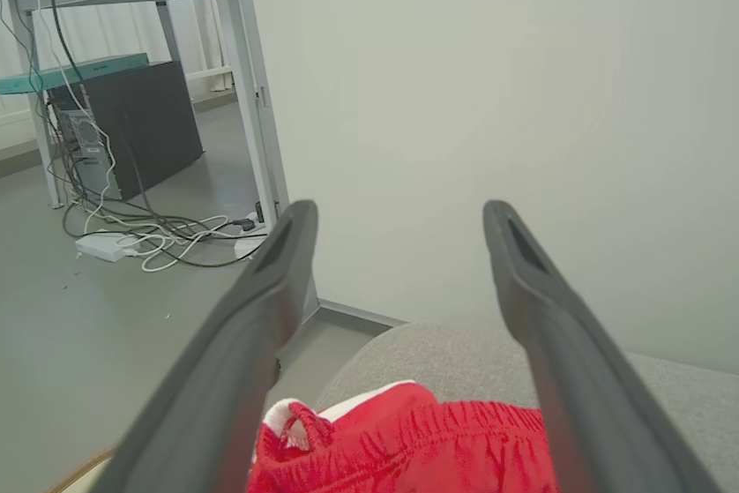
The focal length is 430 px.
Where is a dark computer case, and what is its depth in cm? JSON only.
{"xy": [134, 100], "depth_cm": 162.3}
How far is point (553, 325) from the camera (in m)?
0.071
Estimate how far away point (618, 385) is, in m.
0.061
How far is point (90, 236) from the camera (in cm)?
133.5
